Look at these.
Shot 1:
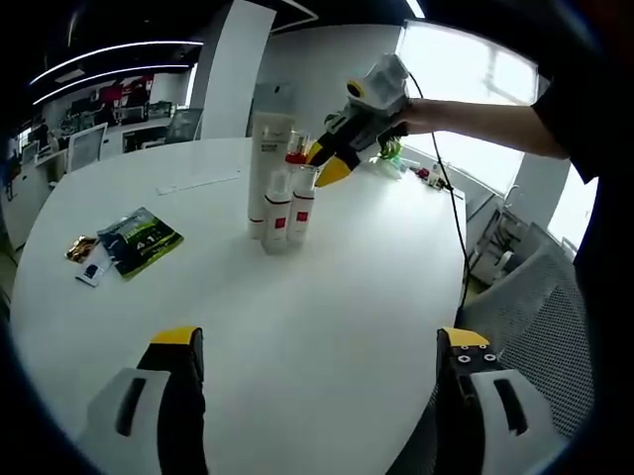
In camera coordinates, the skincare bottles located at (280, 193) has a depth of 24.9 cm.
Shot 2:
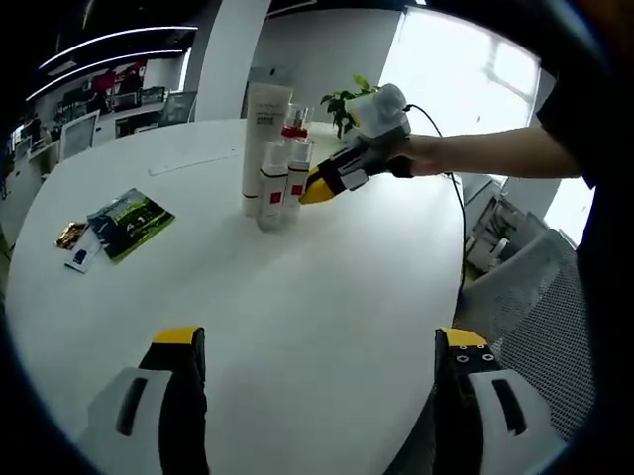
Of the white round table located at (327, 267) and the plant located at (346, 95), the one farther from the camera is the plant.
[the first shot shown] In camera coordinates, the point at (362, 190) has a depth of 63.4 cm.
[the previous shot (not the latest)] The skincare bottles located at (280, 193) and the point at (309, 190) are 4.5 cm apart.
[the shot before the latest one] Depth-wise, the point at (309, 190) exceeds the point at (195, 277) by 5.7 cm.
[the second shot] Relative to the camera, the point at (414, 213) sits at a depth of 46.4 cm.
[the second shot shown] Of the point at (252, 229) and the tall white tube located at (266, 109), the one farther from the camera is the point at (252, 229).
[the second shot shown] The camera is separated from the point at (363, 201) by 43.1 cm.
